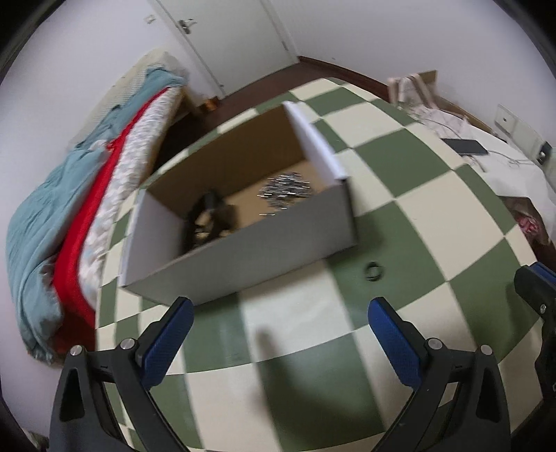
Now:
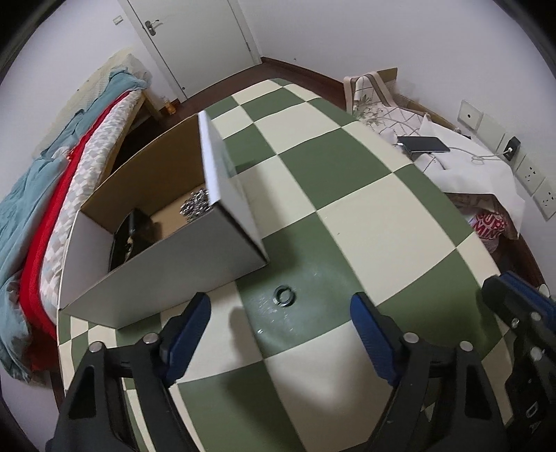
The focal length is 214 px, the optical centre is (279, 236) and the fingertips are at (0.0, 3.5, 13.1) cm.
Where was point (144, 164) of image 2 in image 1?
[225, 146]
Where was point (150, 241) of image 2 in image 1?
[228, 222]
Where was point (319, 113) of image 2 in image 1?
[381, 112]
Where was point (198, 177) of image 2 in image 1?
[277, 163]
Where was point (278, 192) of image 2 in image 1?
[358, 181]
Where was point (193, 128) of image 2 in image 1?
[279, 114]
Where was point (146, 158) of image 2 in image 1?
[229, 140]
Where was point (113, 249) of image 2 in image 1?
[185, 229]
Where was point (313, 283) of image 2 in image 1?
[397, 260]
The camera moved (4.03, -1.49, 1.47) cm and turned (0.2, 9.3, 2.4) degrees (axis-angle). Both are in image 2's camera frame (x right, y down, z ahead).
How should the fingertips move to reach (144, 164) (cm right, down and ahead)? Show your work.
Match in image 1: (225, 146)
Lens distortion: too large to triangulate
Depth: about 16.2 cm
Right of the camera: about -12.7 cm
Down from the camera: about -6.7 cm
From the fingertips = (right, down, depth) - fingertips = (-12.7, -6.7, 16.2) - (0.0, 3.5, 13.1) = (-12.7, -10.2, 3.1) cm
Between the fingers? no
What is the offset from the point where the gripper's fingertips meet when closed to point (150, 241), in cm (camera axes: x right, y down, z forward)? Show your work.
Match in image 1: (228, 222)
Lens distortion: too large to triangulate
Depth: about 17.5 cm
Right of the camera: about -12.2 cm
Down from the camera: about 0.5 cm
From the fingertips = (right, down, depth) - fingertips = (-12.2, 0.5, 17.5) - (0.0, 3.5, 13.1) = (-12.2, -3.0, 4.4) cm
Between the fingers? no
